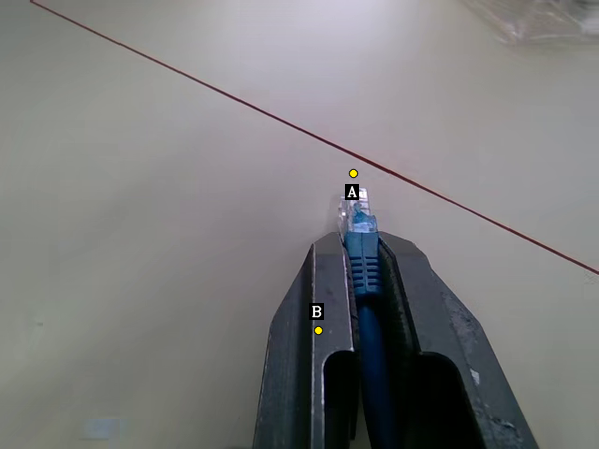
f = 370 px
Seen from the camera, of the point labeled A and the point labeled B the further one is the point labeled A.
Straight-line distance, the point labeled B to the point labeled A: 0.076 m.
